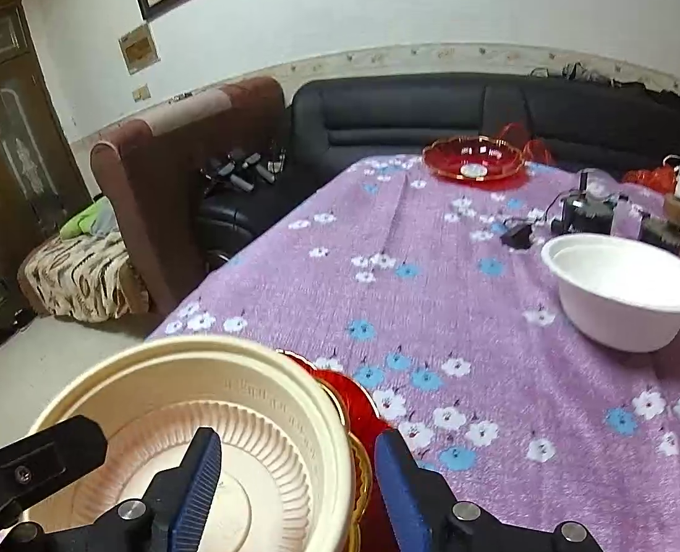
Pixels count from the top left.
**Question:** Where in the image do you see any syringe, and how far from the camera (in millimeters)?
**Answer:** can't see any syringe

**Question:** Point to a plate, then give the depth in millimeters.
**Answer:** 363,405, 181 mm

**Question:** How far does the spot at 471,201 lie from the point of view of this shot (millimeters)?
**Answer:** 481 mm

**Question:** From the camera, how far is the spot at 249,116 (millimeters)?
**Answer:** 1524 mm

